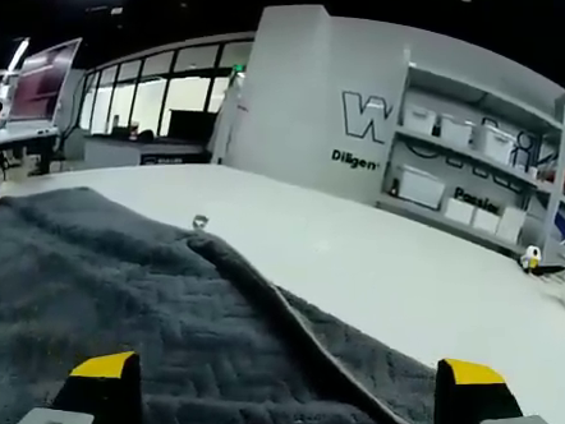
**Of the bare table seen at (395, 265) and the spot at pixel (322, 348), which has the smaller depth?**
spot at pixel (322, 348)

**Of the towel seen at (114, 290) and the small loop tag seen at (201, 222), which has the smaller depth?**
towel

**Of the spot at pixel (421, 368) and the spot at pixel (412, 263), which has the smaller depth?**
spot at pixel (421, 368)

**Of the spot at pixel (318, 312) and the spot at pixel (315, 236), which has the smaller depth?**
spot at pixel (318, 312)

